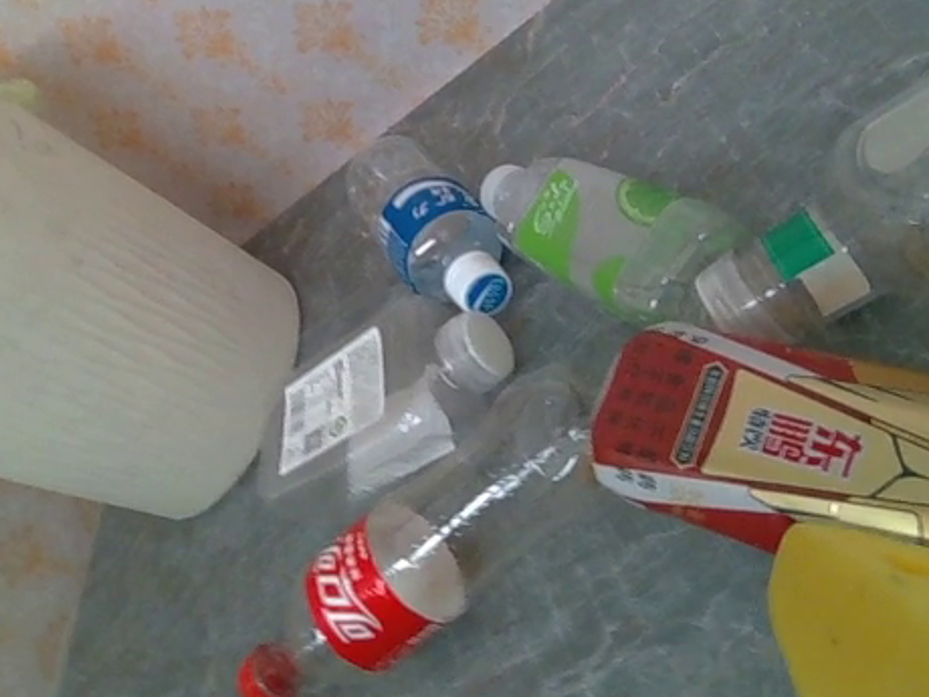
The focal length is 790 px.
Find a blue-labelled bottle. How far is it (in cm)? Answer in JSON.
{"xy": [437, 235], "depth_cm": 43.5}
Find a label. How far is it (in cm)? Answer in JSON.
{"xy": [804, 251], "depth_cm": 27.3}
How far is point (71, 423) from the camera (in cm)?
50.6
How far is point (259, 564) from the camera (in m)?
0.519
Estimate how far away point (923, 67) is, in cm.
32.4
